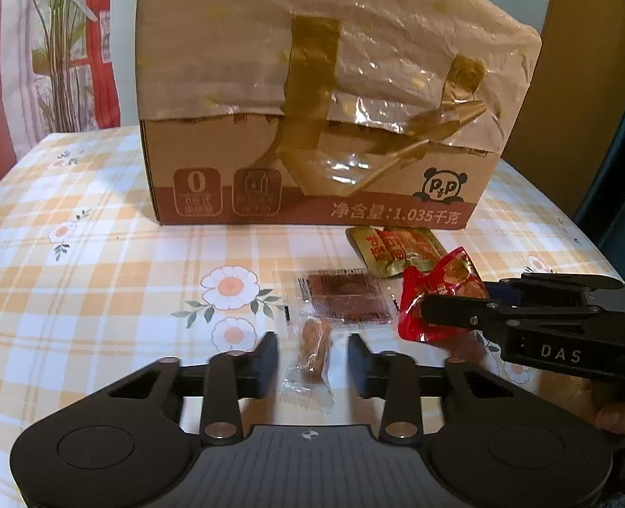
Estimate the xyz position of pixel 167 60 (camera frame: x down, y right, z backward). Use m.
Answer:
(-0.119, -0.088, -0.145)

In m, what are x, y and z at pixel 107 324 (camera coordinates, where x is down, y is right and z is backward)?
(0.043, -0.130, -0.160)

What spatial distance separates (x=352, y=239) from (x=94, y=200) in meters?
0.253

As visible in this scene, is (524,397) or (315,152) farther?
(315,152)

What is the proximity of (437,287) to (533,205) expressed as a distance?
353mm

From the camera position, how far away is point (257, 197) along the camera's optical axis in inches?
9.02

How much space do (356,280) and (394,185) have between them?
85 mm

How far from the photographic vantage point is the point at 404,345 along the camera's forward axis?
0.184 m

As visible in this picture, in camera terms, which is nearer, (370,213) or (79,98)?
(370,213)

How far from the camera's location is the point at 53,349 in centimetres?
13.7

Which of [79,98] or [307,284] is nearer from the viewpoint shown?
[307,284]

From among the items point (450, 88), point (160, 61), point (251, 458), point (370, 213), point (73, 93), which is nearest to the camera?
point (251, 458)

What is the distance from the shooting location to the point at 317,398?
5.95 inches

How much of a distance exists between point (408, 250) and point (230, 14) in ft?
0.703

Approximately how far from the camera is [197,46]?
14.4 cm

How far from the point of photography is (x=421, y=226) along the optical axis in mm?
276

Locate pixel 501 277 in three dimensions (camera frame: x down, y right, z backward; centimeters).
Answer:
(2.0, 17.6, -24.8)

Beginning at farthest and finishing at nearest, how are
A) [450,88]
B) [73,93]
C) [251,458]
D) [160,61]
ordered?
[73,93] > [450,88] > [160,61] > [251,458]

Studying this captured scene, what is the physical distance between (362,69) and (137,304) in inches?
8.20

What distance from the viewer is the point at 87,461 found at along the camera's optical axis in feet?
0.126

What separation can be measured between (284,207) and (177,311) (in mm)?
114

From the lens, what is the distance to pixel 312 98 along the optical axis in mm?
178

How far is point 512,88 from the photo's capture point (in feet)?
0.602
